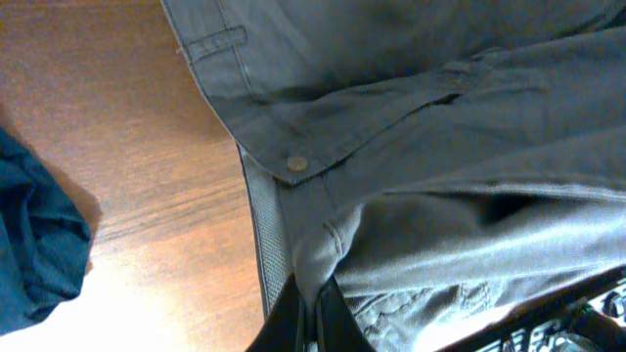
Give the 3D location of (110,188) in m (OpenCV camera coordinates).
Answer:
(-0.158, 0.009, 0.244)

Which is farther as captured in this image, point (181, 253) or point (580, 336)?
point (580, 336)

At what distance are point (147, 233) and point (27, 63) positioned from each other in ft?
0.470

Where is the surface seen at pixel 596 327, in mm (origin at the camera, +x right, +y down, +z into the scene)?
(428, 228, 478)

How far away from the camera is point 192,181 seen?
264mm

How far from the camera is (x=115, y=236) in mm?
257

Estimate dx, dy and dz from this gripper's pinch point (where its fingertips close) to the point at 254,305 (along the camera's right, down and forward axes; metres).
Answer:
(-0.060, 0.098, 0.230)

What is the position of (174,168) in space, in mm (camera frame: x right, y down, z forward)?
(-112, -7, 255)

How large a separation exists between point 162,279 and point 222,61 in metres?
0.196

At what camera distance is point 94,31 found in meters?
0.210

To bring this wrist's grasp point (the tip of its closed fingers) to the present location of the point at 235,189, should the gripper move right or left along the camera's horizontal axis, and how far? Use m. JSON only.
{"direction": "left", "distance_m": 0.068}

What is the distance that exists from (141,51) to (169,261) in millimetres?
174

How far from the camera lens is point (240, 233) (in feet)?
0.962

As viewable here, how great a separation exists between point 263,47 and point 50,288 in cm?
23.9

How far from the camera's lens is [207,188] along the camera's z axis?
0.885 feet

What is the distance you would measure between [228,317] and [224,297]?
0.082 feet

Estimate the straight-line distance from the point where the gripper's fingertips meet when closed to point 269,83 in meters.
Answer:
0.196

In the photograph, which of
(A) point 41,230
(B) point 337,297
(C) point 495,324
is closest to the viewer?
(B) point 337,297

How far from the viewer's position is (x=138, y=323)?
28.9 centimetres

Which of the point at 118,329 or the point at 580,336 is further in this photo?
the point at 580,336

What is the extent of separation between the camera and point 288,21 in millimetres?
245

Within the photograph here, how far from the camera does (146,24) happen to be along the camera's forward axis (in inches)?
8.58

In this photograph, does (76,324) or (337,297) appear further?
(76,324)

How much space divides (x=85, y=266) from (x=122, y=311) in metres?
0.062

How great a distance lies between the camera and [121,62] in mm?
220

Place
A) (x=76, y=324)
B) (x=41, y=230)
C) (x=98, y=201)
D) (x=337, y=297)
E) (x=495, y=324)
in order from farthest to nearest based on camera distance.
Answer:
(x=495, y=324) > (x=76, y=324) > (x=98, y=201) > (x=41, y=230) > (x=337, y=297)

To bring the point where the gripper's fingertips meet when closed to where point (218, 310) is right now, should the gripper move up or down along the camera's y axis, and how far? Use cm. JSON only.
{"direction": "down", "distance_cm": 9.9}
